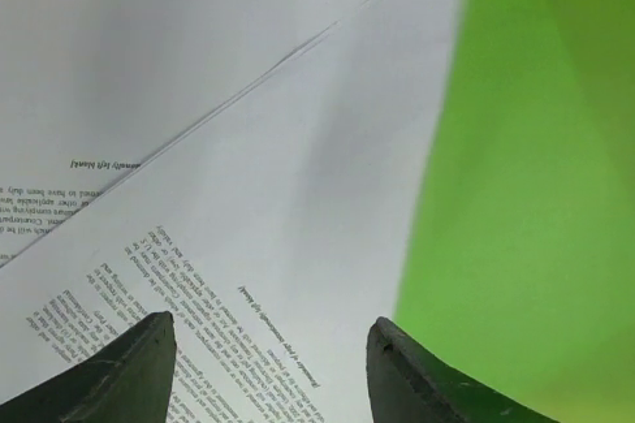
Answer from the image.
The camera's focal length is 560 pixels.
How much lateral travel brings the tool tip in line with the green cover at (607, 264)? Use a full sentence.
I need to move sideways to line up with the green cover, and the move is 170 mm to the right.
distance camera the green cover
Use a full sentence.
Judging by eye, the green cover is 279 mm from the camera.
